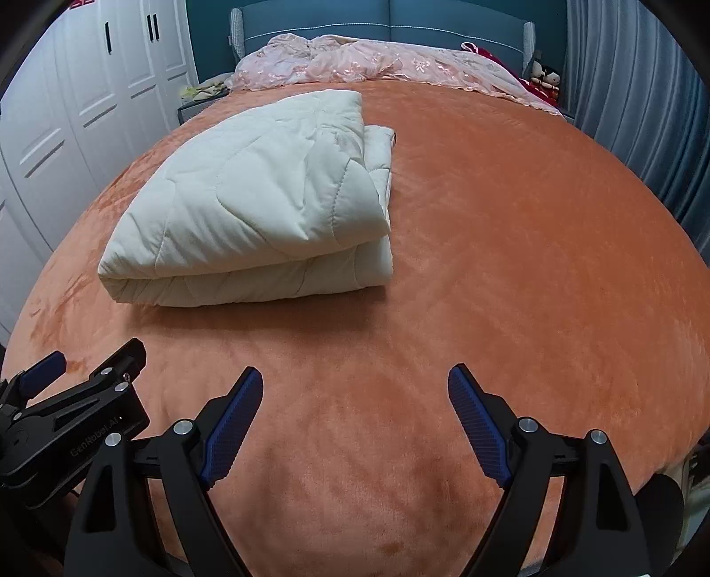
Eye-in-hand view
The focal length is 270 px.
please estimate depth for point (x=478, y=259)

Its depth is about 24.1 centimeters.

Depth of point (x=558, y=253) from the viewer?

That's 24.7 centimeters.

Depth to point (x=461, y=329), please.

Depth: 19.5 centimeters.

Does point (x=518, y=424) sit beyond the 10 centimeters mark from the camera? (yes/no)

No.

